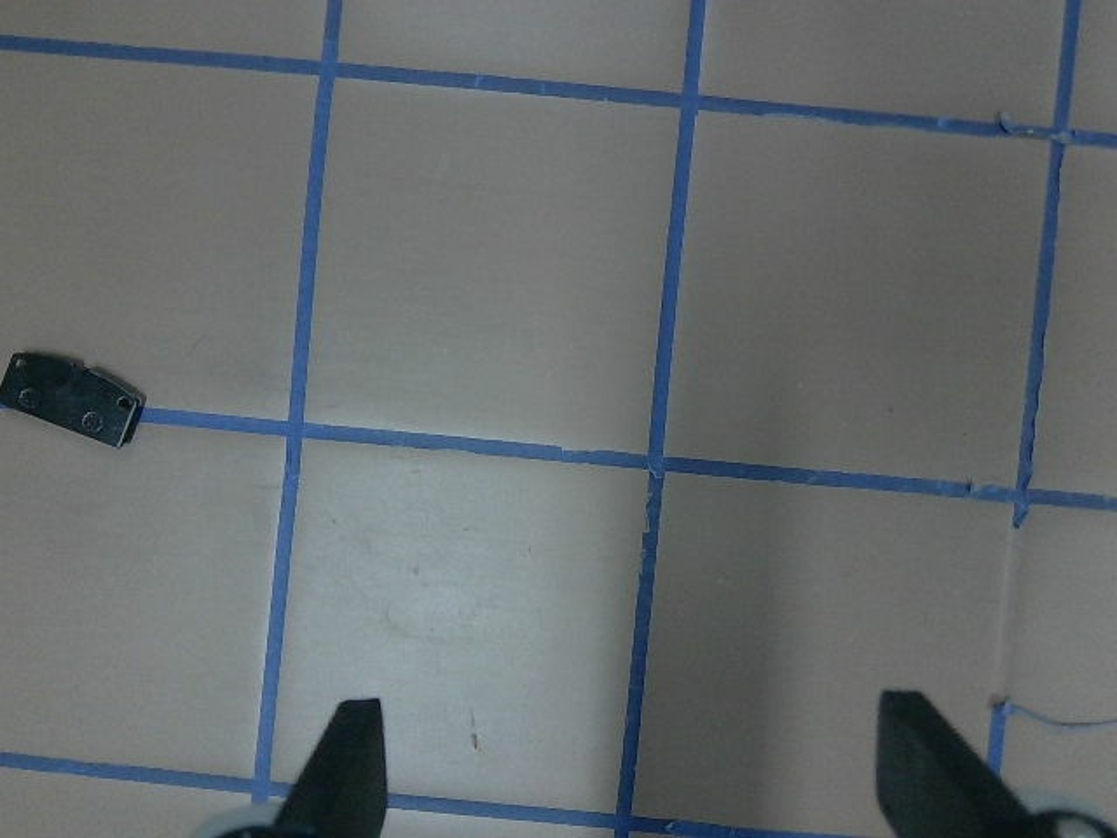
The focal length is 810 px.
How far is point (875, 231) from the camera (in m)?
0.534
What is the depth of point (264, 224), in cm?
53.5
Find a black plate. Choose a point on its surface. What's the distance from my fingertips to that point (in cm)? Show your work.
Where the fingertips would meet: pixel (626, 712), depth ≈ 16.0 cm
Black plate: pixel (72, 402), depth ≈ 52.6 cm
Forward = object depth − fingertip depth = 52.6 − 16.0 = 36.6 cm
Right of the fingertips ≈ -33.2 cm
Down from the fingertips ≈ -7.0 cm
Straight-line distance = √(forward² + right² + down²) = √(36.6² + (-33.2)² + (-7.0)²) = 49.9 cm
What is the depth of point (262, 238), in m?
0.535
